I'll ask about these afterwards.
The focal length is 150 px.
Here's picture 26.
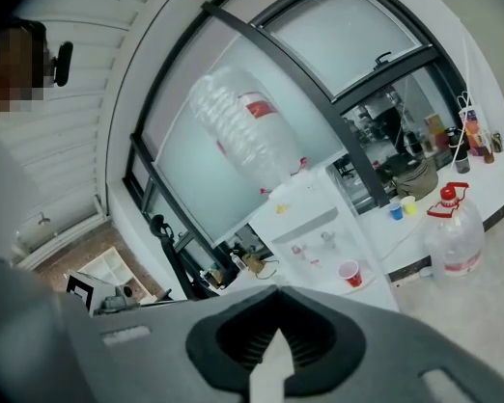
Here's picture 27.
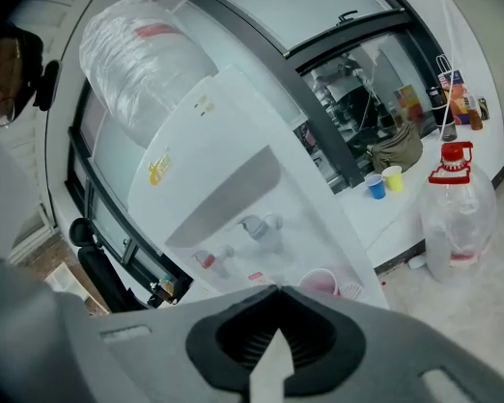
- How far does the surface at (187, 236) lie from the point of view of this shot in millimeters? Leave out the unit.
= 248
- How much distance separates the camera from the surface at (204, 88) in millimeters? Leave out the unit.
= 138
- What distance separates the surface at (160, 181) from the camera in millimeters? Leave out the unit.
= 193
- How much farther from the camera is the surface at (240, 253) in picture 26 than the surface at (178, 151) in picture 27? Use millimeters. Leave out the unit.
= 1421
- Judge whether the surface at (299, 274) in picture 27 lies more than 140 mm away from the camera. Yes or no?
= yes
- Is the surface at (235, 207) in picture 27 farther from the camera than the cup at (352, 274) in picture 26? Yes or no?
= no
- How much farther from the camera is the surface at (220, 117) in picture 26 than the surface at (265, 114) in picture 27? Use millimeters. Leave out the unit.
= 314
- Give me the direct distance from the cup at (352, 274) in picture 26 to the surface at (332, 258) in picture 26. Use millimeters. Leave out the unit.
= 86
